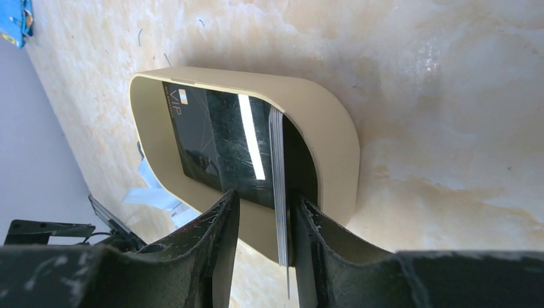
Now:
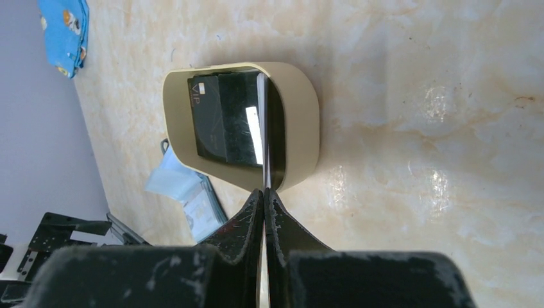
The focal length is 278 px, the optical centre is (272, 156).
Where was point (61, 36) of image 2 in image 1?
out of view
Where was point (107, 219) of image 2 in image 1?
[89, 205]
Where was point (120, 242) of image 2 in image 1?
[108, 229]
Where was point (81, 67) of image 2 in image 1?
[30, 35]
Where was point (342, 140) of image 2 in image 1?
[390, 195]
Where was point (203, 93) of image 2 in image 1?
[185, 103]
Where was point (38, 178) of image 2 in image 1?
[2, 164]
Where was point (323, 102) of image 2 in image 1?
[364, 140]
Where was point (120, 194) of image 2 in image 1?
[100, 181]
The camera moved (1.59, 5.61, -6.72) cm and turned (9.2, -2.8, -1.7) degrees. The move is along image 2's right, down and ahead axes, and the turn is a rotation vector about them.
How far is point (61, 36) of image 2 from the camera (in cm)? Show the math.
Same point in image 1: out of view, so can't triangulate
Depth: about 68.8 cm
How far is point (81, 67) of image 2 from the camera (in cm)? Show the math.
Same point in image 1: (30, 35)
Lens distortion: small
Corrected for the turn = (30, 35) rotated by (-9.2, 2.8, 1.7) degrees = (68, 82)
Shift in y = 82 - 67 = 15 px
Pixels from centre = 82 - 156 = -74 px
Depth = (focal length * move down - pixels from centre * move ahead) / shift = (278 * 5.61 - (-74) * (-6.72)) / 15 = (1559.58 - 497.28) / 15 = 1062.3 / 15 = 70.8 cm
